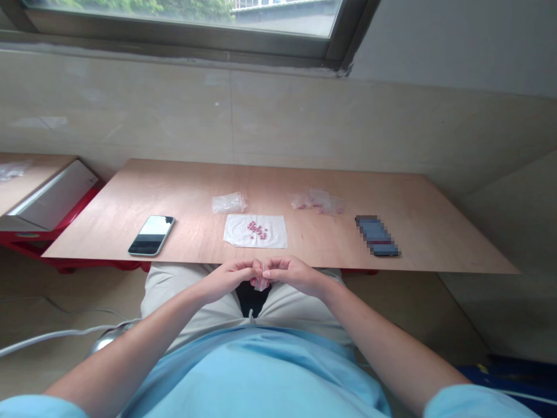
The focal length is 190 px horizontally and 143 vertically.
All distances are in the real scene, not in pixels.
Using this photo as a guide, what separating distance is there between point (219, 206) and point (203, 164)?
301 mm

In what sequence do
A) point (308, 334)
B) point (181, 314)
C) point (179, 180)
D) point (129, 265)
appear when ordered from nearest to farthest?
point (181, 314)
point (308, 334)
point (179, 180)
point (129, 265)

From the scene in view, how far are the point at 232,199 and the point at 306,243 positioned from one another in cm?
28.6

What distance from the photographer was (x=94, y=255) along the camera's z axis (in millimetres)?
403

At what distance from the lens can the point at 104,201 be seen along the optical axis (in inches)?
20.73

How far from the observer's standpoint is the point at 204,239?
0.49 m

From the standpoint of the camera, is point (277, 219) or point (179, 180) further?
point (179, 180)

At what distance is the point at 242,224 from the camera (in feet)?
1.78

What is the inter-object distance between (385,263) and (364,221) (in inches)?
6.90

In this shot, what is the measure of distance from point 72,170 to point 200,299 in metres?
0.81

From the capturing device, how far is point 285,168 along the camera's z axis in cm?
79.0

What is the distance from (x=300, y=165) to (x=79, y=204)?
35.32 inches

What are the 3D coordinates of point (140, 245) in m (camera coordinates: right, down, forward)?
(-0.346, 0.120, 0.439)

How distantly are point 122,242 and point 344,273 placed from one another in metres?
1.07

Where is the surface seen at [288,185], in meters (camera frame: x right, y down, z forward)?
(0.033, -0.115, 0.704)

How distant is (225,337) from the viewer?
32.9 cm

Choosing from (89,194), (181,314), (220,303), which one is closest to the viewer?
(181,314)

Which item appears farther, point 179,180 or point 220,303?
point 179,180

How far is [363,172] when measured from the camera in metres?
0.84

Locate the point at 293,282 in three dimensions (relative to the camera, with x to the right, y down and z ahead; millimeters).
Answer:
(24, 167, 327)

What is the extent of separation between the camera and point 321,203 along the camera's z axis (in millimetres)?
653

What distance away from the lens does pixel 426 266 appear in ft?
1.79
